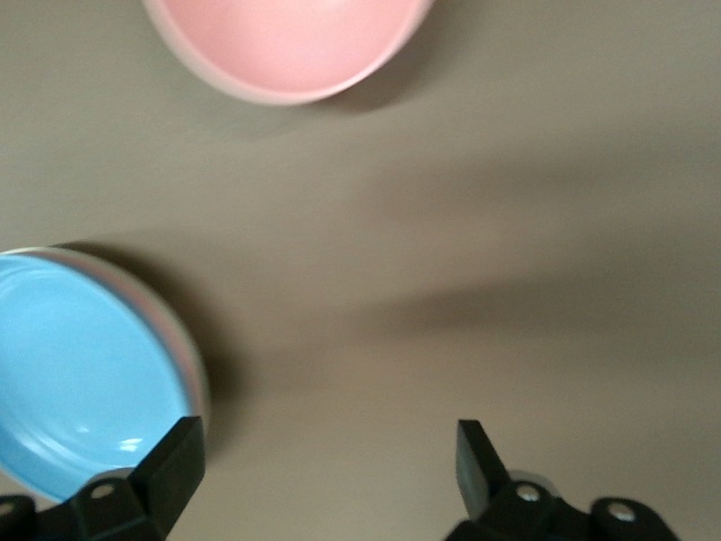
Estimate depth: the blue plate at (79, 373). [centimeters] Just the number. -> 30.1
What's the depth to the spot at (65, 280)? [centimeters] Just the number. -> 28.0
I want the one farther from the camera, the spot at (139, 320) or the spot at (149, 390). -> spot at (149, 390)
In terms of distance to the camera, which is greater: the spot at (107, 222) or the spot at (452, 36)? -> spot at (107, 222)
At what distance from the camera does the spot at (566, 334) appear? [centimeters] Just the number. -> 26.7
